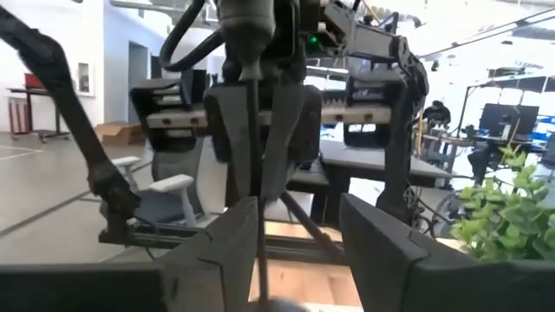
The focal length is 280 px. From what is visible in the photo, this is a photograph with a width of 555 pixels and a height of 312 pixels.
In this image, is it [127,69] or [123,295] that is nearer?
[123,295]

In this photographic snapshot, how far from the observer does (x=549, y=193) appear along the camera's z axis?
21.0 cm

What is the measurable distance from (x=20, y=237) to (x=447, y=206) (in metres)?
3.536

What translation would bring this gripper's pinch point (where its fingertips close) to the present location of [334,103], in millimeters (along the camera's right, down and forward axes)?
(30, -56, 84)

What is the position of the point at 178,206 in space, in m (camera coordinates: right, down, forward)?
(-0.584, 0.296, 1.699)

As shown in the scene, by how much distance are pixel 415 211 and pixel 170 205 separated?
1467 millimetres

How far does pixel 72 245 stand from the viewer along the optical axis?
2.026m

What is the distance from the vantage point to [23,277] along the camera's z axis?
0.113 ft

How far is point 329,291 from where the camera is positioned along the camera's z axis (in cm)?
51.9

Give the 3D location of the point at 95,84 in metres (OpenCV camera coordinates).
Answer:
(-3.265, -1.337, 5.095)

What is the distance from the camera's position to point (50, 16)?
471.0 cm

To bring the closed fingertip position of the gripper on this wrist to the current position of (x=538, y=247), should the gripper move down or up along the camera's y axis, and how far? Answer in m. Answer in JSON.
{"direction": "down", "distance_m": 0.045}

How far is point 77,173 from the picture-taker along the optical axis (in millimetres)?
3526

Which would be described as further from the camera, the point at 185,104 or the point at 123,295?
the point at 185,104

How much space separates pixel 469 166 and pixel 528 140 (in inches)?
30.47

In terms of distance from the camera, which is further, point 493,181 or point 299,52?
point 493,181

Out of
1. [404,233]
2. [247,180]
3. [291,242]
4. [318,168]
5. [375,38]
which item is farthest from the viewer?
[318,168]

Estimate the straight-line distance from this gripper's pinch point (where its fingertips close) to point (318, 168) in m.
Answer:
1.072

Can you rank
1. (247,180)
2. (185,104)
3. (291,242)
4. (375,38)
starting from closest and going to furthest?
(247,180) → (185,104) → (375,38) → (291,242)

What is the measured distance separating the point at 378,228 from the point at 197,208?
181.7 cm

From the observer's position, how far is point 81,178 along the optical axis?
11.046 feet

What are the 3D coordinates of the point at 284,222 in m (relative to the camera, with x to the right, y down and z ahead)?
(0.027, 0.175, 0.765)

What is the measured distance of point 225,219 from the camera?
80mm

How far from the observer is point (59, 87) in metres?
0.485

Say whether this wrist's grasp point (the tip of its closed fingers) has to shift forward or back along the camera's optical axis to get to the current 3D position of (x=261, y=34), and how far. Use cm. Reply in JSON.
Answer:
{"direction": "forward", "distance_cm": 2.2}

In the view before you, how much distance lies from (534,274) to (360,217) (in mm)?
51

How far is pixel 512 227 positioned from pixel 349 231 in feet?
0.614
